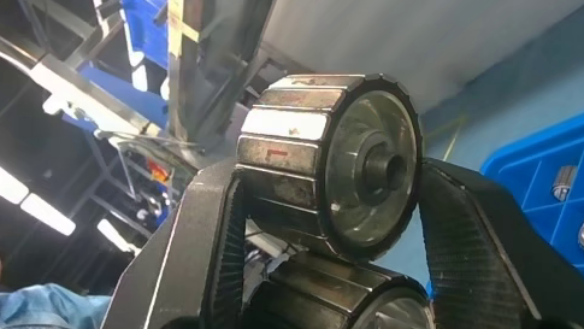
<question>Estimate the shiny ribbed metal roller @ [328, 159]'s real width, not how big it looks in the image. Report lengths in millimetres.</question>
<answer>37</answer>
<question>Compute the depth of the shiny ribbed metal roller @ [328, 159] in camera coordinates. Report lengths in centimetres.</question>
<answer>8.4</answer>
